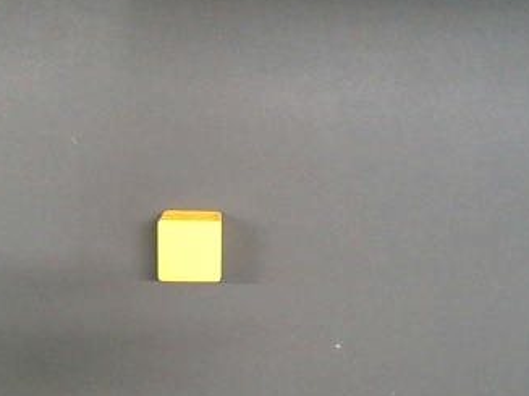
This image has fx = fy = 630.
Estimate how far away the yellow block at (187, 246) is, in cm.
49.0
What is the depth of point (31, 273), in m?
0.558
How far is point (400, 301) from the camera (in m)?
0.554
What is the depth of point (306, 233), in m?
0.546
